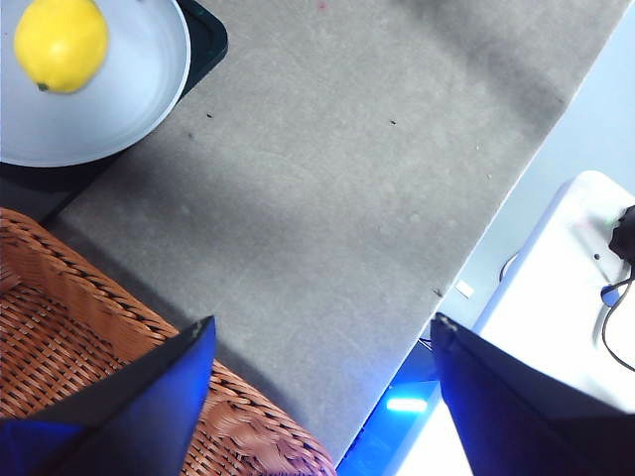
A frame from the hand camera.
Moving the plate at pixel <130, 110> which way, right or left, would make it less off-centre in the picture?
Right

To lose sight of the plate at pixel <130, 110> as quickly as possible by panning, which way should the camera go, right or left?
Right

